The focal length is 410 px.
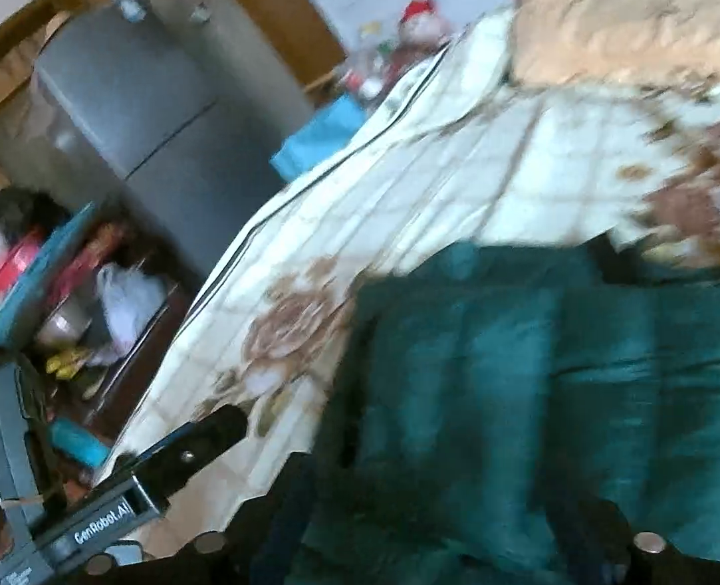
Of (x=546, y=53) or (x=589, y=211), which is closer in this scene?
(x=589, y=211)

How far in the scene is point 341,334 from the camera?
1.348ft

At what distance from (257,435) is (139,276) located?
133.5 centimetres

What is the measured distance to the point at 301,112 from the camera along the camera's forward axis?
1.747 m

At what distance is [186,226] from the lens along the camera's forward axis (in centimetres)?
154.0

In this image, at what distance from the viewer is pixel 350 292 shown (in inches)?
18.31

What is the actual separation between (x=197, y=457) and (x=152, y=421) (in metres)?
0.482

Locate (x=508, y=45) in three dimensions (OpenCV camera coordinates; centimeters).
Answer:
(32.3, -61.4, 81.6)

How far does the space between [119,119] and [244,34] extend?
0.653 m

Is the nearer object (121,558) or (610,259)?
(121,558)

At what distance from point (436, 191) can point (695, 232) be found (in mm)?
331

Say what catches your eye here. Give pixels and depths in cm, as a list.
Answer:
- grey fridge (151, 109): 138.8 cm

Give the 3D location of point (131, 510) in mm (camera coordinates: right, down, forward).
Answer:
(-93, 78, 124)

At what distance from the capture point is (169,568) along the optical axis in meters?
0.063

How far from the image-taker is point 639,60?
1.904 ft

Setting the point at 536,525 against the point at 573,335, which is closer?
the point at 536,525

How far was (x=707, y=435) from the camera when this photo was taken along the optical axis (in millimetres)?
105

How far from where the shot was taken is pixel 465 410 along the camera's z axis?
0.184m
